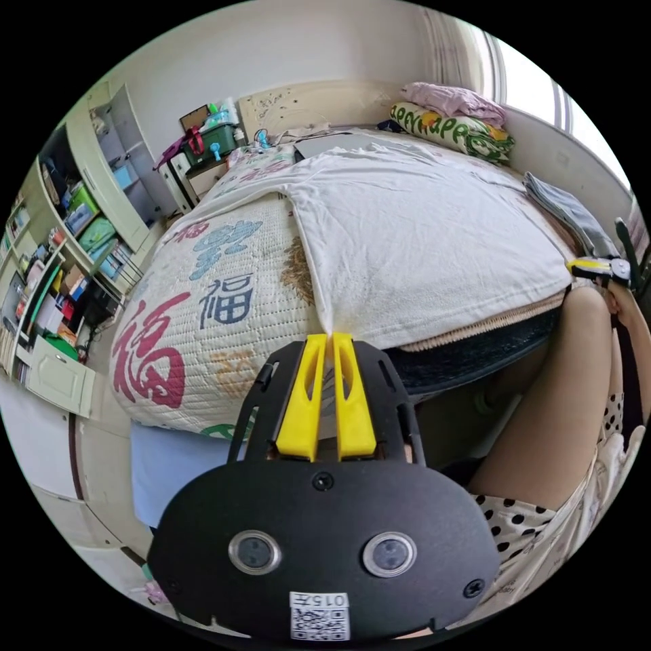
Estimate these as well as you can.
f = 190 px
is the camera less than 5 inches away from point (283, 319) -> no
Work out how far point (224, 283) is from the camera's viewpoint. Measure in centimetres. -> Close to 27.5 centimetres.
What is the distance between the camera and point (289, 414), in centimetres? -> About 7.2 centimetres from the camera.
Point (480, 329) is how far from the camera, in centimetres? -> That's 20.1 centimetres.
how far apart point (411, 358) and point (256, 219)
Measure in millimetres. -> I'd say 434 millimetres.
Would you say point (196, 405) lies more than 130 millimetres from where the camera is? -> yes
